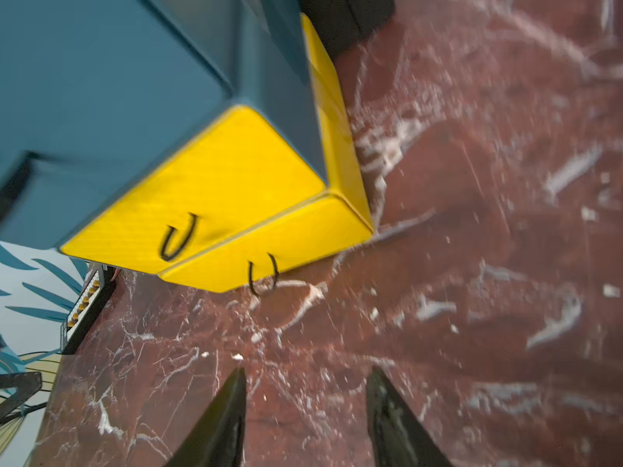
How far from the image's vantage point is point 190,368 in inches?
11.27

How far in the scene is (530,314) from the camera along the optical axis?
0.152 meters

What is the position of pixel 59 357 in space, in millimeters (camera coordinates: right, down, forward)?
(-530, 244, 539)

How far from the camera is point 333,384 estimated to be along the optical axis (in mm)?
198

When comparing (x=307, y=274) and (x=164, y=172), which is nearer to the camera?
(x=164, y=172)

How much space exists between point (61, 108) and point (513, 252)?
23.4 centimetres

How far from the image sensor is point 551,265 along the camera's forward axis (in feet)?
0.505

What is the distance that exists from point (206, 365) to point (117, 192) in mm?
205

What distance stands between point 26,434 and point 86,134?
67.8 cm

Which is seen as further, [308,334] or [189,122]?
[308,334]

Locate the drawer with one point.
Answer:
(220, 190)

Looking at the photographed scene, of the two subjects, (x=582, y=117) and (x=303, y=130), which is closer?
(x=303, y=130)

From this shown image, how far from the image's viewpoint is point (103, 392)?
0.367 metres

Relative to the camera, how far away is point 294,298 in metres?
0.242

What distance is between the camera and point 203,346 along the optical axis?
0.287m

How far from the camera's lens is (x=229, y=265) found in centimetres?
23.1

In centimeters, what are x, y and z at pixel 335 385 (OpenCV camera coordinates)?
(1.8, 10.5, 19.6)

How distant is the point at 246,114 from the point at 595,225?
0.194m
